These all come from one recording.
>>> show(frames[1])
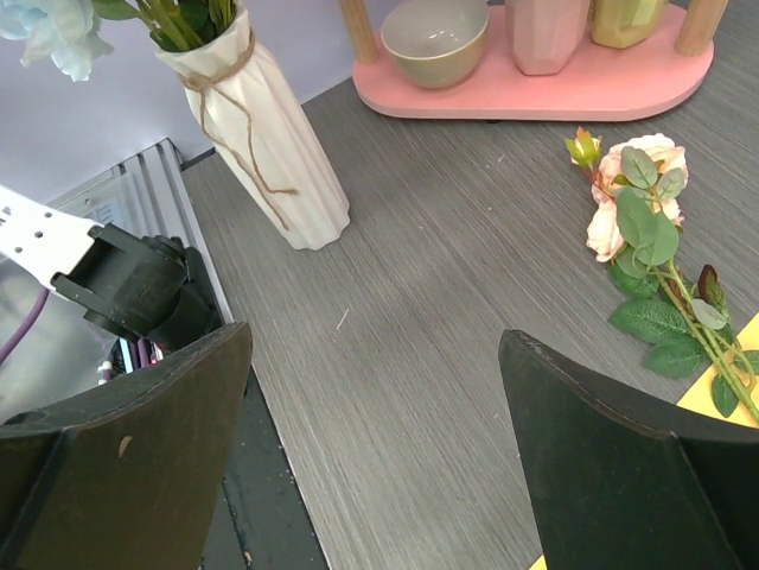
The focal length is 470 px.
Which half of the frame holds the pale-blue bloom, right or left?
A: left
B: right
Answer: A
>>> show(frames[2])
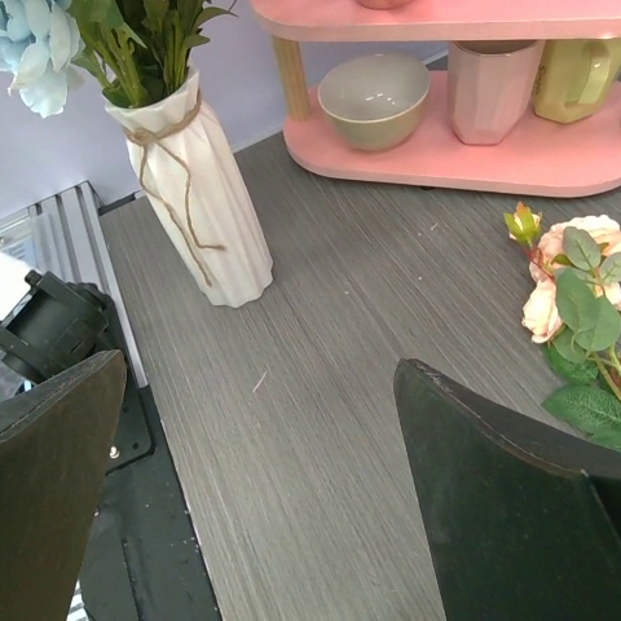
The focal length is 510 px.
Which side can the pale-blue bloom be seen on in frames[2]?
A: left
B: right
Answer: A
